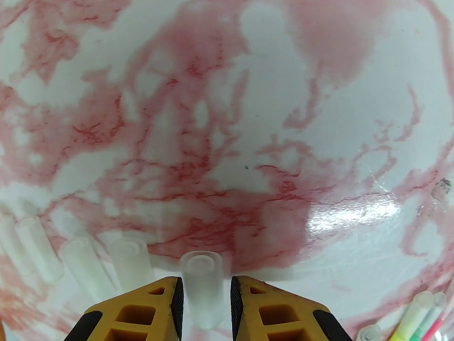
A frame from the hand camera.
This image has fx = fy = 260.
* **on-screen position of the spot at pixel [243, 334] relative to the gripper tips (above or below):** Below.
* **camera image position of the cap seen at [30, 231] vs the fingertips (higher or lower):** Higher.
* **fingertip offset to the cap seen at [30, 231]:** 9.4 centimeters left / 0.4 centimeters up / 1.8 centimeters forward.
